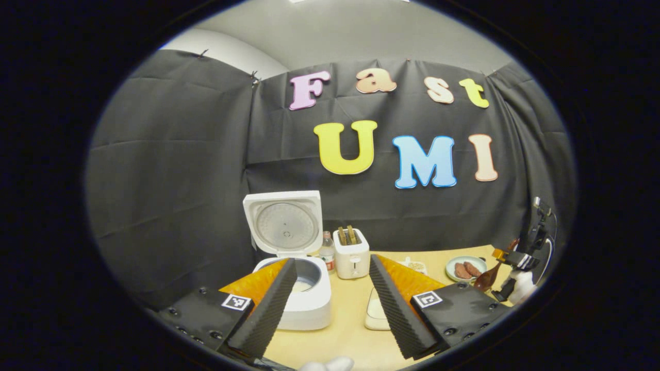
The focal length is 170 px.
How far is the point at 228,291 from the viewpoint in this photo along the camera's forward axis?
0.07 m

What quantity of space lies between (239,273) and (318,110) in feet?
4.46

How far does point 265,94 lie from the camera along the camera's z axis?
102.0 cm

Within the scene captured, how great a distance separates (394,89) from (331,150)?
1.957ft

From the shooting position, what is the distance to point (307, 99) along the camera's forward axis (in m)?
0.95

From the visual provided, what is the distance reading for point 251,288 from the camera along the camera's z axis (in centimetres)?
8.3

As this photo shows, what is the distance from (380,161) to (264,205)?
65.2 centimetres

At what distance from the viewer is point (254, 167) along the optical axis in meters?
1.05

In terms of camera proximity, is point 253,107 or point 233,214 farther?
point 253,107

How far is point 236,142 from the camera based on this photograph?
966 millimetres

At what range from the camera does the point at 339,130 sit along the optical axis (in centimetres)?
90.0

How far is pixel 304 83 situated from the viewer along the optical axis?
94.1 centimetres

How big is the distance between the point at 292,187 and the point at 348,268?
0.65 metres

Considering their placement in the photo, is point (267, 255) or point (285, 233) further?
point (267, 255)

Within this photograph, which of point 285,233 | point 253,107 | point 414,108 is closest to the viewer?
point 285,233

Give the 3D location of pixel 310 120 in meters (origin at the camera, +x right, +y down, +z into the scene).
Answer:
(-0.129, -0.479, 0.950)

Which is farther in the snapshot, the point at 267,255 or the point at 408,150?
the point at 267,255

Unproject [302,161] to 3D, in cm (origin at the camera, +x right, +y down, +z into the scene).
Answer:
(-17.6, -18.3, 98.4)

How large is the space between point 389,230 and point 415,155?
0.51 metres

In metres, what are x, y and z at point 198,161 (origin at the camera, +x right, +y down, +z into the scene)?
(-0.753, -0.170, 0.700)

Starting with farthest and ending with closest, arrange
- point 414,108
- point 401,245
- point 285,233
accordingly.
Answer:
point 401,245
point 414,108
point 285,233

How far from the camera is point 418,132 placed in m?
0.79

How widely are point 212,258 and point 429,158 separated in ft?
4.69
